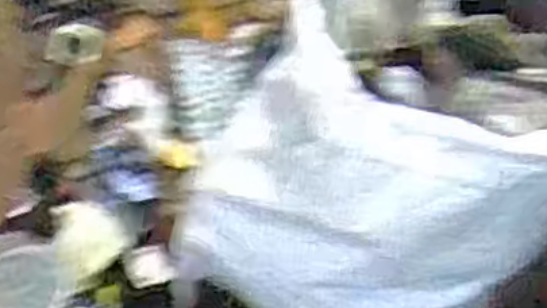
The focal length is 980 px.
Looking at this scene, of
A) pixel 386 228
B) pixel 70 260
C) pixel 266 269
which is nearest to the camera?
pixel 386 228

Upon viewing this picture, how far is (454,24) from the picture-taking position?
79.1cm

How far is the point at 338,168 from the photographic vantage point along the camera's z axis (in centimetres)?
72.2

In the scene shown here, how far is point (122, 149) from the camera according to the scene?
1.25 meters

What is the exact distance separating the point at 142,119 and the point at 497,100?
655 mm

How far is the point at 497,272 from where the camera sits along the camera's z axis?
2.817 ft

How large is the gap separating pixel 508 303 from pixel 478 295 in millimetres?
31

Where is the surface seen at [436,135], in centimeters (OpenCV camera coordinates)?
(11.2, -1.3, 68.1)

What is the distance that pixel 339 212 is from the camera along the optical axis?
753mm

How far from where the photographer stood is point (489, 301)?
87.9 cm

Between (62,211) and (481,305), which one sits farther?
(62,211)

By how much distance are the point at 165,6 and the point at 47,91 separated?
25.2cm

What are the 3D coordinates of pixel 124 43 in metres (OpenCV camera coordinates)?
(-0.228, -0.168, 1.487)

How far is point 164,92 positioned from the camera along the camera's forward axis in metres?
1.35

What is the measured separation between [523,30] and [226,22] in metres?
0.84

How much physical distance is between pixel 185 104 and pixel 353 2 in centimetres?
53.1

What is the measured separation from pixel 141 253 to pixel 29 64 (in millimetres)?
402

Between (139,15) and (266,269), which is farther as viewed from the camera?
(139,15)

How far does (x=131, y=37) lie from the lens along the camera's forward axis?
1.49 m

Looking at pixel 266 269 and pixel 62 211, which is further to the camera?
pixel 62 211

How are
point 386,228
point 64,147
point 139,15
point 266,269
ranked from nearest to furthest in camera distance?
point 386,228, point 266,269, point 64,147, point 139,15

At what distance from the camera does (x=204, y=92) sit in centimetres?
133.7

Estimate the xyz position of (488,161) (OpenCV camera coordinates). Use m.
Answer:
(0.152, 0.005, 0.702)
